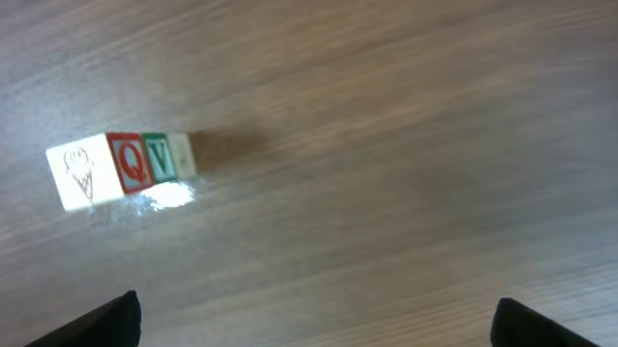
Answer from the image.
* **the point at column 186, row 119 distance from viewpoint:** 24.8 cm
* **the point at column 58, row 172 vs the point at column 314, row 126 nearer:** The point at column 58, row 172
* **camera-to-point at column 246, row 36 distance:** 23.9 cm
* **the point at column 243, row 214 distance from viewpoint:** 25.2 cm
* **the point at column 462, row 155 depth value:** 23.4 cm
